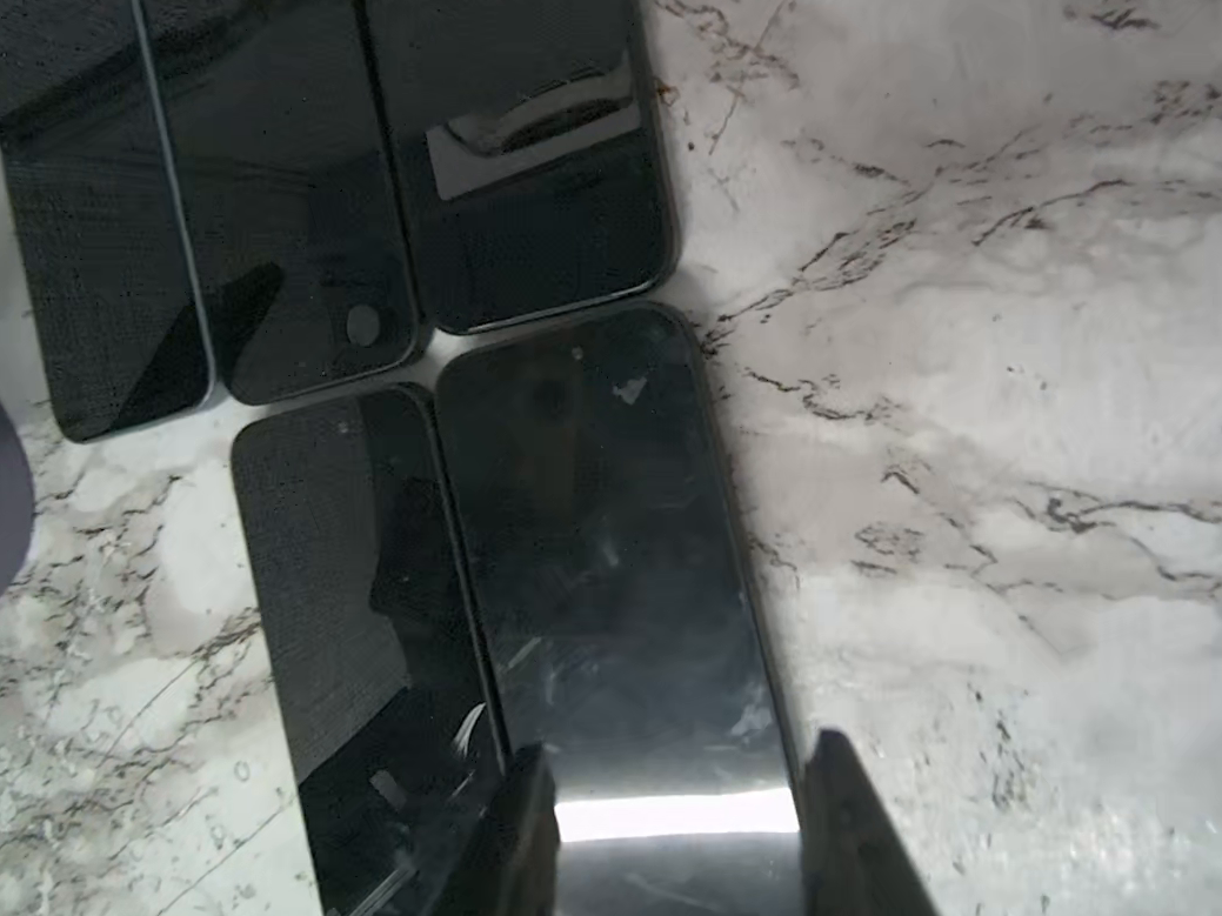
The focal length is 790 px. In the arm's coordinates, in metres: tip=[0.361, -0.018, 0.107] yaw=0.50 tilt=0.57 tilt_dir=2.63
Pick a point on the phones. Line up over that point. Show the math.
Phones: at (606, 620)
Spot straight below the gripper: (775, 574)
Error right in the picture ≈ -0.039 m
Error up in the picture ≈ -0.012 m
Picture right, in the arm's axes = (cos(yaw), sin(yaw)) = (cos(0.50), sin(0.50)) = (0.878, 0.479)
Picture up, in the arm's axes = (-sin(yaw), cos(yaw)) = (-0.479, 0.878)
Move = error right × picture right + error up × picture up = -0.039 × (0.878, 0.479) + (-0.012) × (-0.479, 0.878) = (-0.028, -0.029) m
Target = tip + move = (0.361, -0.018) + (-0.028, -0.029) = (0.333, -0.047) m
Length of the move = √((-0.028)² + (-0.029)²) = 0.040 m
Already lined up (within 0.02 m)? 0.040 ≥ 0.02, so no
